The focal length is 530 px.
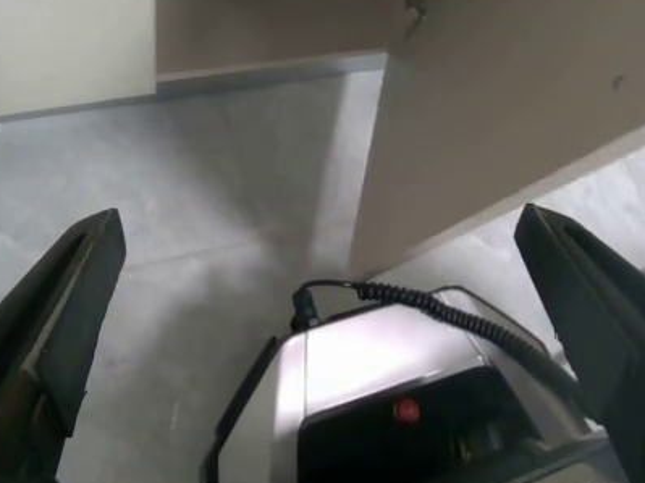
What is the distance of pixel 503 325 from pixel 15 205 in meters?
0.70

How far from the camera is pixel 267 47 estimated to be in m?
0.78

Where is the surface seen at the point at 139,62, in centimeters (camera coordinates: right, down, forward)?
(-23.0, -22.5, 65.1)

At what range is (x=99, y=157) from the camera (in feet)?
2.67

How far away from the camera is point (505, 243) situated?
3.219ft

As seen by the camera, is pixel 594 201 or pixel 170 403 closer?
pixel 170 403

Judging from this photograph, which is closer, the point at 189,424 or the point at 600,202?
the point at 189,424

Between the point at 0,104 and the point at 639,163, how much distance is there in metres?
1.16

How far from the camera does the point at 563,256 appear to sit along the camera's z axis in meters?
0.12

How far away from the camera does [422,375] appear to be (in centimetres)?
61.7

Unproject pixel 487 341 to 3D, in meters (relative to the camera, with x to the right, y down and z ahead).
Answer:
(0.196, 0.120, 0.650)

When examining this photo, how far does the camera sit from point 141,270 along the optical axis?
2.601 ft

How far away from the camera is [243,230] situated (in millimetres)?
855

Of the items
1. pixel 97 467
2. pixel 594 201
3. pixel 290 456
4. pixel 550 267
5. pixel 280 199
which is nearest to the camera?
pixel 550 267

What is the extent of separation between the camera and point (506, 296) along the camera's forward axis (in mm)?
966

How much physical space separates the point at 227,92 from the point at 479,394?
615 mm

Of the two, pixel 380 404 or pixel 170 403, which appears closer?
pixel 380 404

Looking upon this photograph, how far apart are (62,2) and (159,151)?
0.35 metres

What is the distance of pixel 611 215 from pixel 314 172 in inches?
23.79

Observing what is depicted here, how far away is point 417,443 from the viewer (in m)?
0.59

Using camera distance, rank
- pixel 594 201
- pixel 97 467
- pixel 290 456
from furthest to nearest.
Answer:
pixel 594 201 → pixel 97 467 → pixel 290 456

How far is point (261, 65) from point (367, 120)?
259 millimetres

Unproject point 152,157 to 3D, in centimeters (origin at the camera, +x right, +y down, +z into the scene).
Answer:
(-27.5, -13.6, 84.0)
